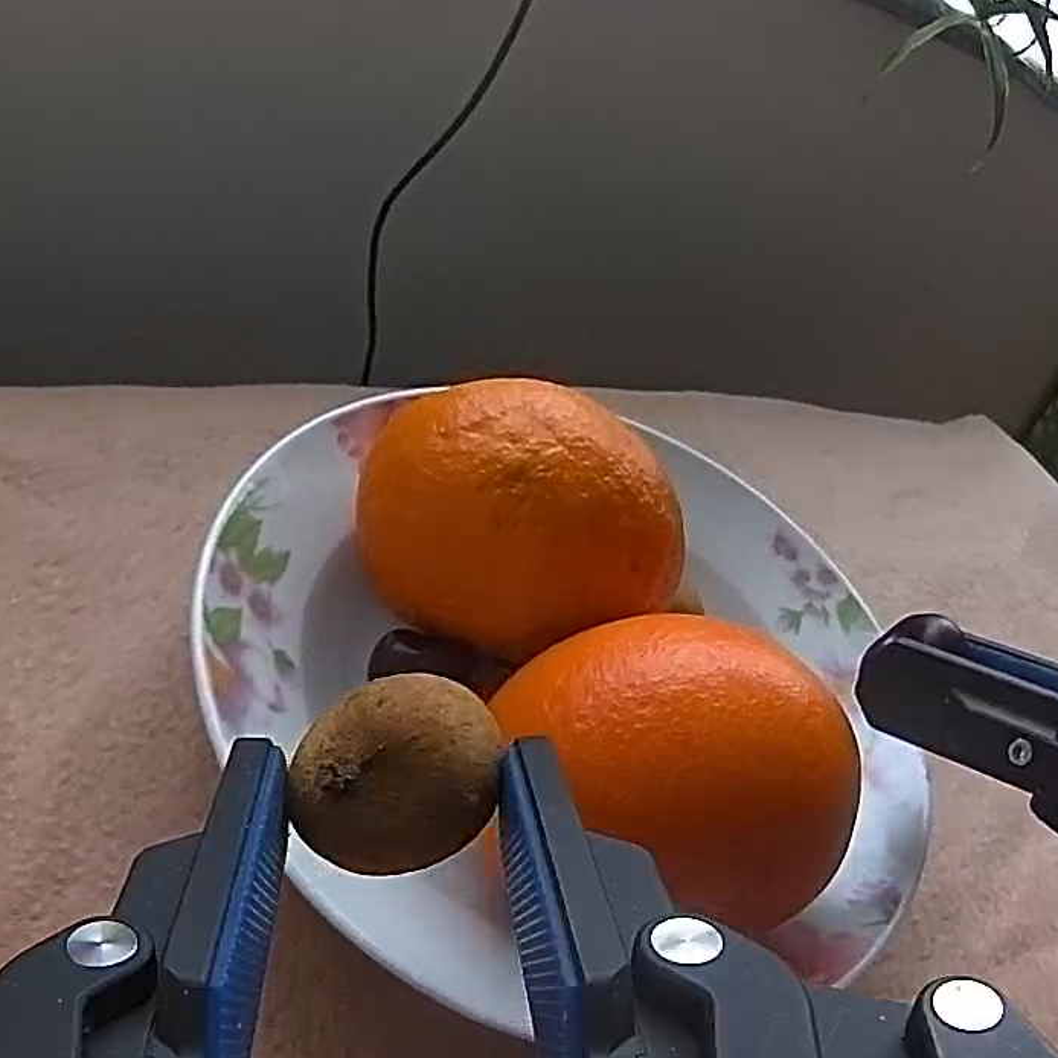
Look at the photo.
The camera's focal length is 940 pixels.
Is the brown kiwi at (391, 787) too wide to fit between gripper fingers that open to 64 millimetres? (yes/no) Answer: No.
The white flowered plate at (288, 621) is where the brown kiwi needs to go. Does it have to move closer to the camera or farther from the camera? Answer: farther
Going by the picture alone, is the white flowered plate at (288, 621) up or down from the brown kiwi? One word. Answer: up
